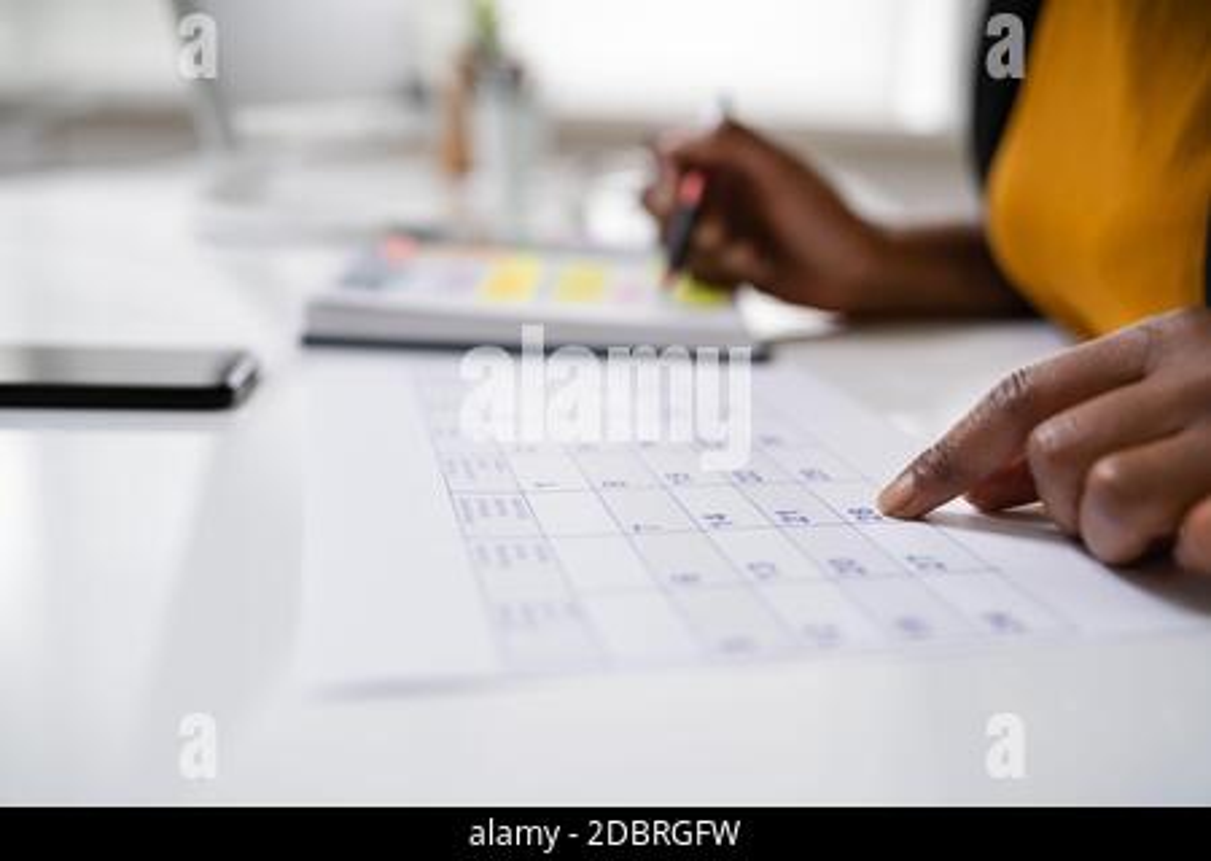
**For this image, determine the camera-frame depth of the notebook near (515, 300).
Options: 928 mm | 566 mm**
928 mm

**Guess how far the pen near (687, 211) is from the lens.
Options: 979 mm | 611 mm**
979 mm

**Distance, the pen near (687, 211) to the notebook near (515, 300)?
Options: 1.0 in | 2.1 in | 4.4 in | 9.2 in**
4.4 in

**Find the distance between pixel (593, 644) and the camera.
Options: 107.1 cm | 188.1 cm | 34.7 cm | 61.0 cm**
61.0 cm

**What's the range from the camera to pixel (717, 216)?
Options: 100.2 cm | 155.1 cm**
100.2 cm

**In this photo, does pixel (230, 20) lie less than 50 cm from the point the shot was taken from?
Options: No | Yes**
No

